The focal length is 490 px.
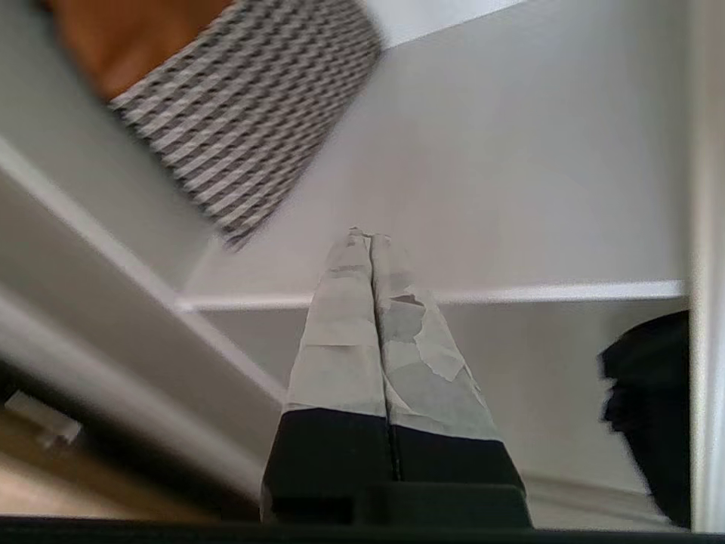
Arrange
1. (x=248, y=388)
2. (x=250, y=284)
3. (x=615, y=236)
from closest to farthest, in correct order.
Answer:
(x=615, y=236)
(x=250, y=284)
(x=248, y=388)

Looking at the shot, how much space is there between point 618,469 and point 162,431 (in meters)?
0.61

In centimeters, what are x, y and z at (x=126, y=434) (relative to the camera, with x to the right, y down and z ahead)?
(-30.9, 21.2, 61.1)

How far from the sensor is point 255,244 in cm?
54.4

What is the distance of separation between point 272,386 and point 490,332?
1.352 ft

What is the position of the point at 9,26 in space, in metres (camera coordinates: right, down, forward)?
(-0.313, -0.217, 0.404)

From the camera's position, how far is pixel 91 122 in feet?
1.52

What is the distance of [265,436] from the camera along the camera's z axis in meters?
0.69

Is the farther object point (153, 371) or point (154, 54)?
point (153, 371)

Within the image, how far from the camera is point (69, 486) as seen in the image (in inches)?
21.95

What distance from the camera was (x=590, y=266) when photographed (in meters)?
0.37

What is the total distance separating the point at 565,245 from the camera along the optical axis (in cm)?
38.6

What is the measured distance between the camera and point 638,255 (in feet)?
1.17

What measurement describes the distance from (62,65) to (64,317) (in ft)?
0.80

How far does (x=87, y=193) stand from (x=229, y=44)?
8.02 inches

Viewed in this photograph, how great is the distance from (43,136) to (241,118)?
187 mm

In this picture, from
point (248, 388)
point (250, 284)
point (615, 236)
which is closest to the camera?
point (615, 236)

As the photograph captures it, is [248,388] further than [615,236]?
Yes

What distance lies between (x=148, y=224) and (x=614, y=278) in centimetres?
44.8

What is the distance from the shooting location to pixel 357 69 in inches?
23.50

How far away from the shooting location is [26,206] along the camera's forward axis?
0.43 metres

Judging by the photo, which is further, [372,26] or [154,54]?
[372,26]

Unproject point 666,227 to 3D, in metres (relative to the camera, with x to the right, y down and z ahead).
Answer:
(0.211, -0.031, 0.357)
